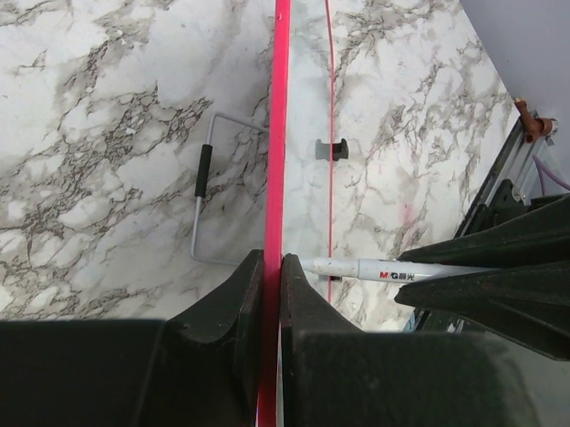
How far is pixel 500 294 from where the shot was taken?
135 millimetres

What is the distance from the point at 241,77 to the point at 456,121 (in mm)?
400

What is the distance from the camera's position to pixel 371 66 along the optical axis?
51.3cm

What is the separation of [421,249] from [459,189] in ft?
1.59

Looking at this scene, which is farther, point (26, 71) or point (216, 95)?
point (216, 95)

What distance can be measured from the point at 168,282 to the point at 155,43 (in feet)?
0.77

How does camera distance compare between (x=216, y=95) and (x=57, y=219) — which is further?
(x=216, y=95)

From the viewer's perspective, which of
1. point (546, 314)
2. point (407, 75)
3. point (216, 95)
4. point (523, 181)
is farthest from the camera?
point (523, 181)

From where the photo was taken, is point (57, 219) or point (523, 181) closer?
point (57, 219)

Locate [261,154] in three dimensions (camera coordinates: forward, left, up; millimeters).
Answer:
(397, 26, 65)

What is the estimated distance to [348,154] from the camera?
1.531 feet

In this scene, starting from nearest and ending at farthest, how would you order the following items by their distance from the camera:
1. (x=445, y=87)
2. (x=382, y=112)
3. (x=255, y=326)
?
(x=255, y=326), (x=382, y=112), (x=445, y=87)

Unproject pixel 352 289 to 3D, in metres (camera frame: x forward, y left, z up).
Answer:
(0.440, -0.083, -0.094)

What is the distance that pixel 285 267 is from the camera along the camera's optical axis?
12.4cm

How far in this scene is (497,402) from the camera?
3.1cm

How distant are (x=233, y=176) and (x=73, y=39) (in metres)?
0.19

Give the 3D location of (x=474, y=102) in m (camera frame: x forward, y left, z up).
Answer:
(0.646, -0.345, 0.202)

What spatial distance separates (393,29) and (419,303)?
0.52m

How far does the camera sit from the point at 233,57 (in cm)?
39.5

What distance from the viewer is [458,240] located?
15.1cm

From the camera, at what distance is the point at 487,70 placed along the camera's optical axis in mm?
684

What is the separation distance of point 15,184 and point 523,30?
82.7 cm

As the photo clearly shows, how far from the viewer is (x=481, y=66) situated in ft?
2.21
